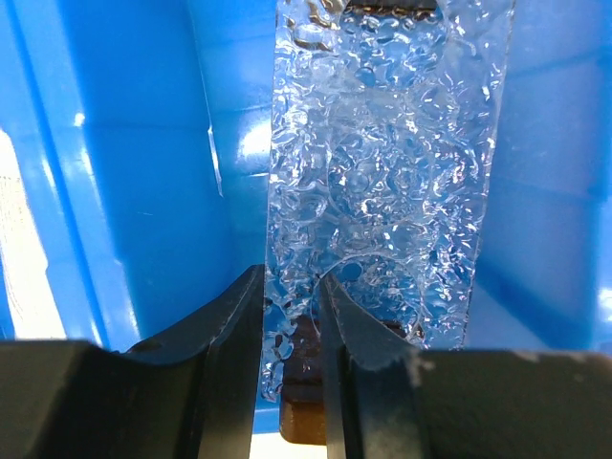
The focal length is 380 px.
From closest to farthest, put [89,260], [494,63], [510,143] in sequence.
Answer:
[89,260], [494,63], [510,143]

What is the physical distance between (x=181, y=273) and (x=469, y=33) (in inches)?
5.22

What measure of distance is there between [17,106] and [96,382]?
0.277 ft

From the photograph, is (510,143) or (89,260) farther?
(510,143)

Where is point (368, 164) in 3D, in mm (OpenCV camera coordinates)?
(24, -25, 137)

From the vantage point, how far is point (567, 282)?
0.413ft

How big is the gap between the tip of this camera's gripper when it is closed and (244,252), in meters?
0.070

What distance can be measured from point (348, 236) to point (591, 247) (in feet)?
0.250

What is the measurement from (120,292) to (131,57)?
0.237 feet

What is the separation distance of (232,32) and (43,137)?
120 millimetres

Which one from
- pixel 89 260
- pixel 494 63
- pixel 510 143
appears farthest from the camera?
pixel 510 143

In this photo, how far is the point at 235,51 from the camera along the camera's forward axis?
0.183 m

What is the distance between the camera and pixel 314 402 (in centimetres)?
14.0

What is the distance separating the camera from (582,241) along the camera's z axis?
11.7 cm

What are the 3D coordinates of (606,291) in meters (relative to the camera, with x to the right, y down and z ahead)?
(0.093, 0.018, 0.114)

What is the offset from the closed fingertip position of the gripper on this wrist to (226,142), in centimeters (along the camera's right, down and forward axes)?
(-3.6, -6.4, 4.6)

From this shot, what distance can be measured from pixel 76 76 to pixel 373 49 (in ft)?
0.305

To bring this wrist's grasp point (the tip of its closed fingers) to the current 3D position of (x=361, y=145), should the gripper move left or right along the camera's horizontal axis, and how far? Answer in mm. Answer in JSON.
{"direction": "right", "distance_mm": 26}

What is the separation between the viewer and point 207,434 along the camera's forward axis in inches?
2.68

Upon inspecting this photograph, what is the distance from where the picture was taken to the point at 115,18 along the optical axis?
0.357 feet

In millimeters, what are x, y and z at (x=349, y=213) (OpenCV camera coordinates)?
(17, -7, 140)

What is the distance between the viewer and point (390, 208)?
5.51 inches

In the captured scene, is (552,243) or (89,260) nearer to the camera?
(89,260)

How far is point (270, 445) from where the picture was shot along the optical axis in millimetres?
244

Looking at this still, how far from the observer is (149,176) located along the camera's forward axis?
0.124 metres

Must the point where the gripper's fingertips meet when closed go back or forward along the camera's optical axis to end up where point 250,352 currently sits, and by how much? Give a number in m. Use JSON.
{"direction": "back", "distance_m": 0.041}
